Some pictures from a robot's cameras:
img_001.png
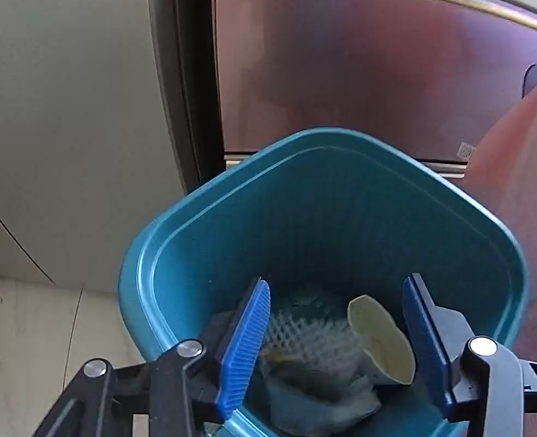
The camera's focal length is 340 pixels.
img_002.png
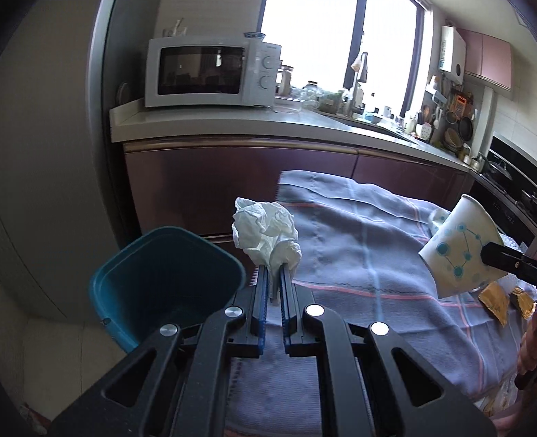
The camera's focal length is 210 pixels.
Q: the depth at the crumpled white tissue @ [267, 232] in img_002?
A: Around 13.2 centimeters.
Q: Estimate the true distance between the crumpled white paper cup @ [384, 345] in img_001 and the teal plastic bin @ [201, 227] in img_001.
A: It comes to 18.5 centimeters.
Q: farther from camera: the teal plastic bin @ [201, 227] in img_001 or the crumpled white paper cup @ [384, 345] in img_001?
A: The crumpled white paper cup, I'd say.
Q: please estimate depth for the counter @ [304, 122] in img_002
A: 58.1 centimeters or so.
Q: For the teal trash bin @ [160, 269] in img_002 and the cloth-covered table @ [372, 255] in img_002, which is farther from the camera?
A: I think the teal trash bin.
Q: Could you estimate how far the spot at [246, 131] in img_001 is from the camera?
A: It's 53.6 centimeters away.
